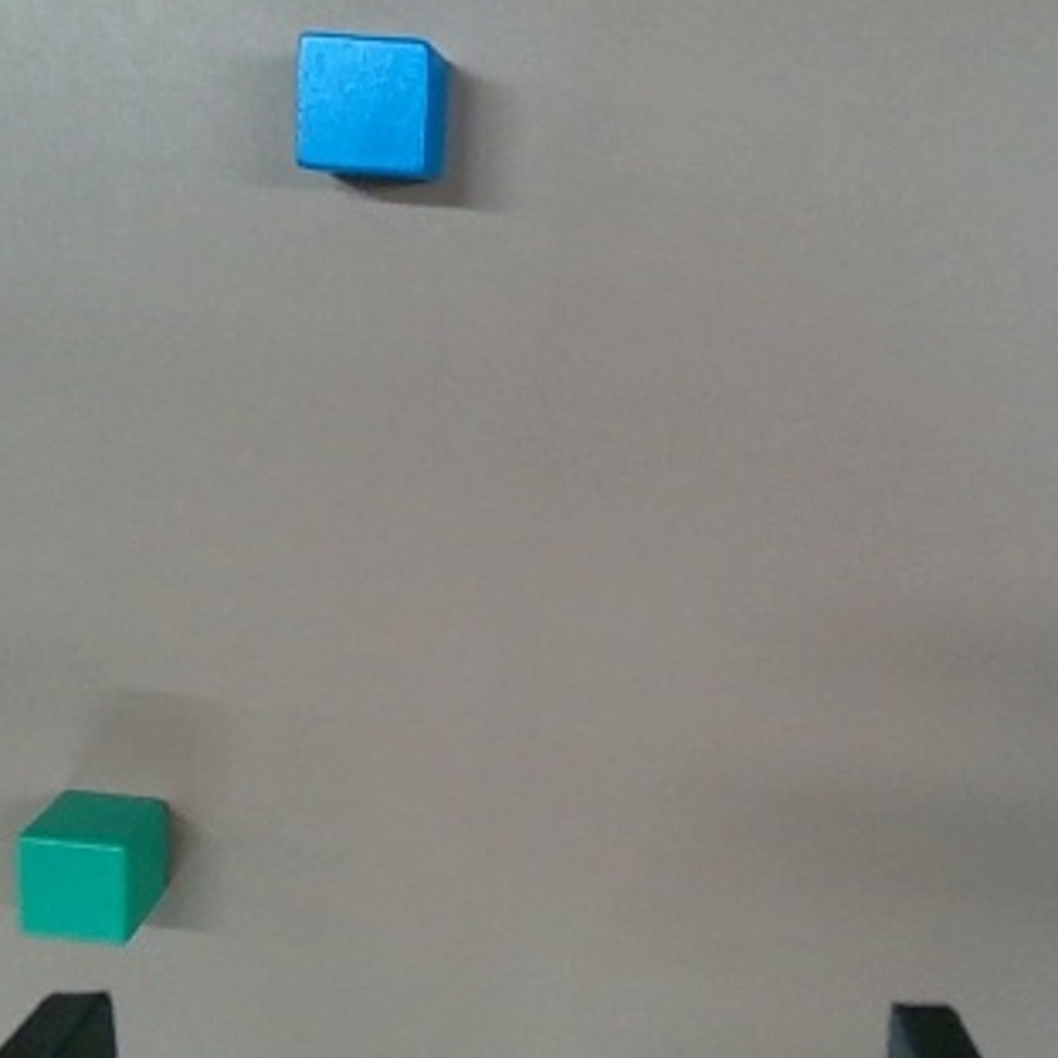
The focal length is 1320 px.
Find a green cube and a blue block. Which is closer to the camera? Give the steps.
Green cube: at (100, 849), depth: about 57.1 cm
Blue block: at (371, 93), depth: about 49.0 cm
Compare the depths: 49.0 < 57.1
Closer: blue block
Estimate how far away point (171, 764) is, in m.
0.611
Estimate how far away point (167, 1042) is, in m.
0.647
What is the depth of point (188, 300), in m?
0.559
